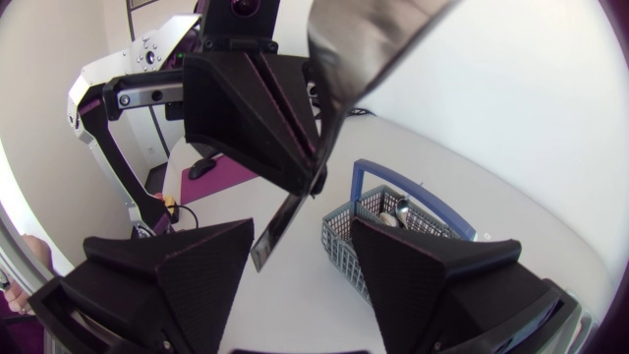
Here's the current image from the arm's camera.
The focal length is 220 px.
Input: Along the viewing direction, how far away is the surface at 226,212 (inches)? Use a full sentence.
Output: Relative to the camera, the surface at 226,212 sits at a depth of 23.0 in.
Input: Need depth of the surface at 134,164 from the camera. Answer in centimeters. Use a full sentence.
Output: The camera is separated from the surface at 134,164 by 207.6 cm.
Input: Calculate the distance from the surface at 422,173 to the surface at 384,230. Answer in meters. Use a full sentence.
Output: The actual distance between the surface at 422,173 and the surface at 384,230 is close to 0.620 m.
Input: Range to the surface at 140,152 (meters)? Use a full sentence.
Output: The distance between the lens and the surface at 140,152 is 2.286 m.
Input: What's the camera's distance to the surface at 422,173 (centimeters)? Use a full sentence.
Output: The distance from the camera to the surface at 422,173 is 61.3 cm.
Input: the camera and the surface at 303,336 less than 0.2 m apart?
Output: no
